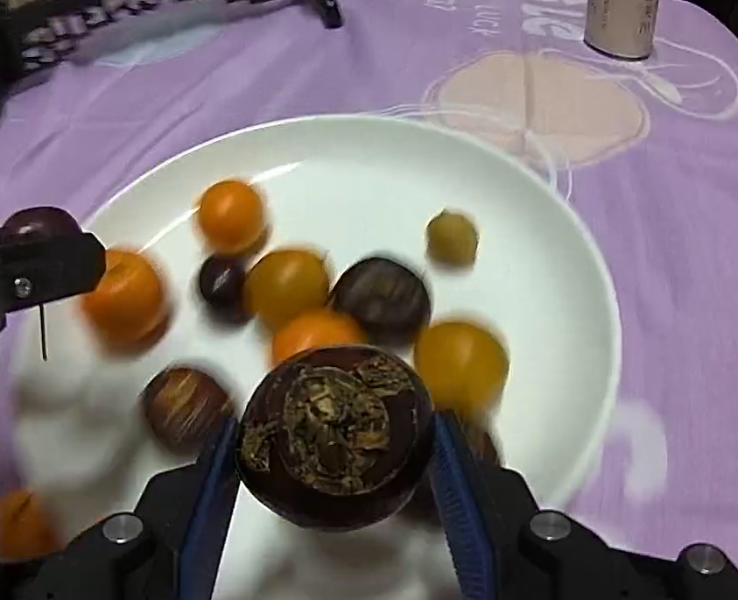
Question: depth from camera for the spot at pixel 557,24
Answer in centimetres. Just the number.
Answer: 45.2

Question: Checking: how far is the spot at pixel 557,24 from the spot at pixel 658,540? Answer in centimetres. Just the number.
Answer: 46.4

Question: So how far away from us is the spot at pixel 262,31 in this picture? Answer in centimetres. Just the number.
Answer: 48.6

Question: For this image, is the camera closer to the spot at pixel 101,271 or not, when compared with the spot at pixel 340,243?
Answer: yes

